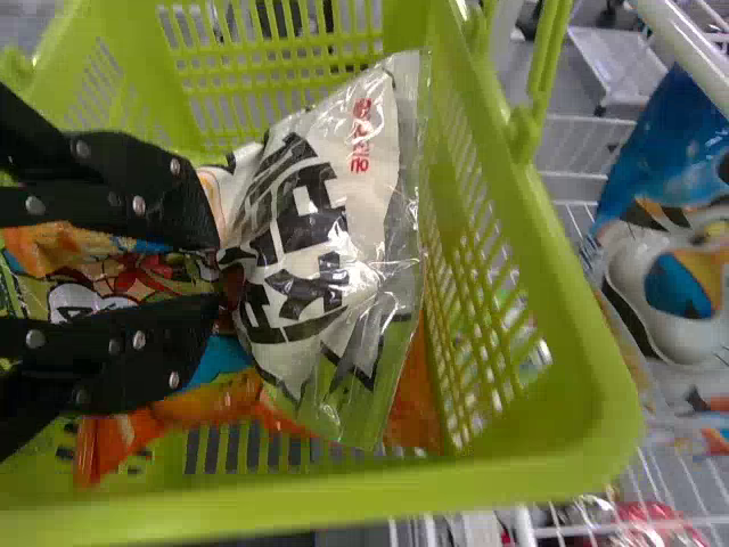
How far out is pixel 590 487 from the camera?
0.416 ft

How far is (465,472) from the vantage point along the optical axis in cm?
13.1

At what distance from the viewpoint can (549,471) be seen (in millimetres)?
129

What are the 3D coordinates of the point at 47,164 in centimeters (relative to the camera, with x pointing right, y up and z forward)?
(-8.6, 2.8, 11.9)

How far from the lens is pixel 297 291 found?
171 millimetres

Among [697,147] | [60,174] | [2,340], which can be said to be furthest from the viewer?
[697,147]

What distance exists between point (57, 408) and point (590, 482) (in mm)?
146

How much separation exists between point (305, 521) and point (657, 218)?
1.098 ft

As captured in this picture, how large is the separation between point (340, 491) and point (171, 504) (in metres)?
0.05

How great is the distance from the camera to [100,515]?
12.9cm

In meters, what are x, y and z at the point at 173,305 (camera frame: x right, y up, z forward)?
(-0.064, -0.011, 0.146)

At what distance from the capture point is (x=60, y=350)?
0.367 feet

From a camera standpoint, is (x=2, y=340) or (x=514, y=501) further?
(x=514, y=501)

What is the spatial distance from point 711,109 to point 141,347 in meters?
0.37

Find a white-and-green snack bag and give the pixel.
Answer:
(330, 228)

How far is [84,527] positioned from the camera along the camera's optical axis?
12.8 cm

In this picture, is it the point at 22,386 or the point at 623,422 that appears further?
the point at 623,422

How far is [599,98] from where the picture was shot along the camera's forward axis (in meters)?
1.97
